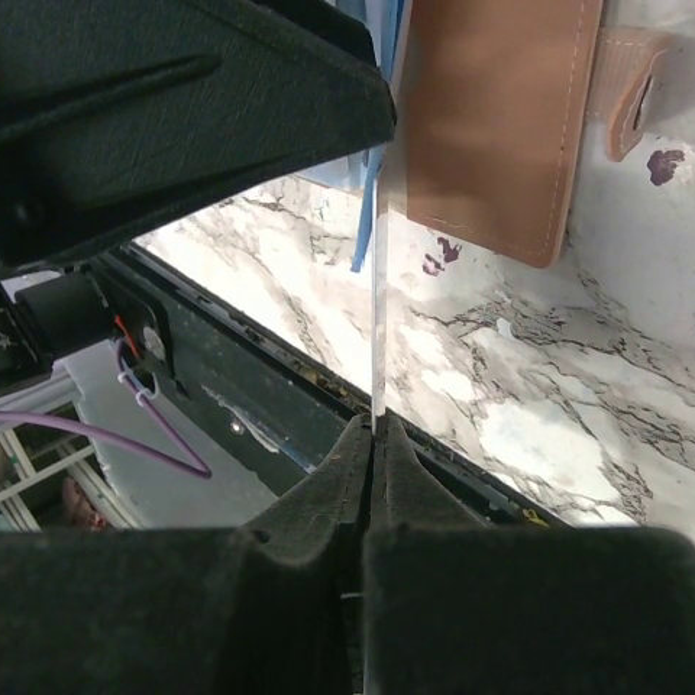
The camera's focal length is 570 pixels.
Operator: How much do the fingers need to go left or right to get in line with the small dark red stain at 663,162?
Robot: Close to 71 mm to the right.
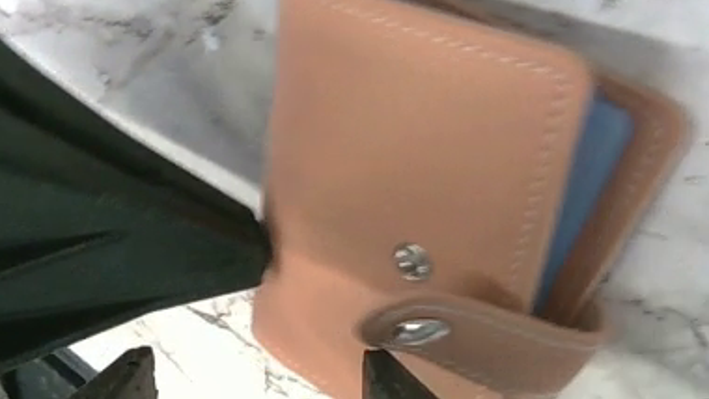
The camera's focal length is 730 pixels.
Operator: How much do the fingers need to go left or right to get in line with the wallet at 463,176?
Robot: Close to 38 mm to the right.
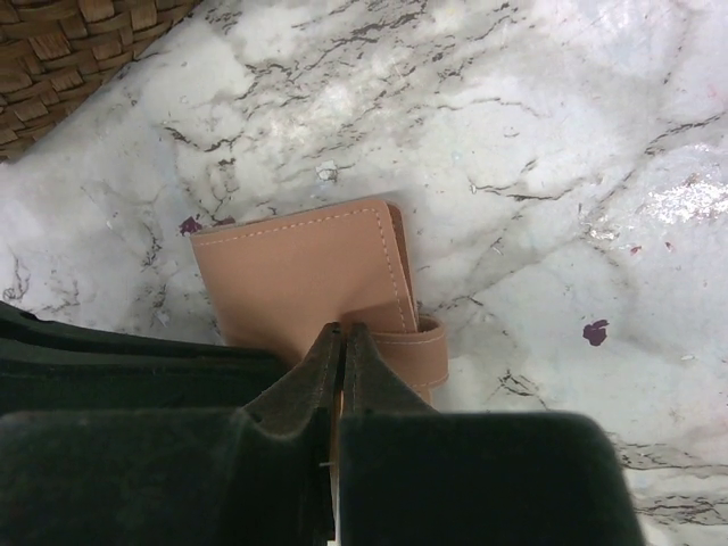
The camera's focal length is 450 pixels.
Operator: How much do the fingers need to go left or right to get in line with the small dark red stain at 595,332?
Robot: Close to 83 mm to the right.
